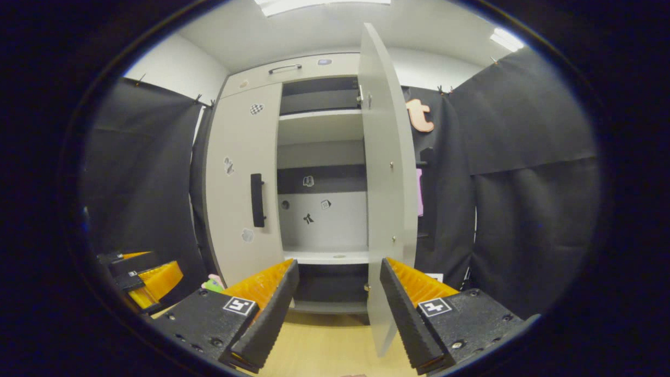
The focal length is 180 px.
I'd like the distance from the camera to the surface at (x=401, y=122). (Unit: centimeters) 15.8 cm
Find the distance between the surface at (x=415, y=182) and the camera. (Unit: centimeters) 15.5 cm
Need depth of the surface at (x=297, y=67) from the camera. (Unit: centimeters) 43.7 cm
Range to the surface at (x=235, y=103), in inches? 17.5 in
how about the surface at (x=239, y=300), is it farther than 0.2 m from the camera no
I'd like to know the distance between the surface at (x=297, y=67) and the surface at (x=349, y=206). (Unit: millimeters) 631 mm
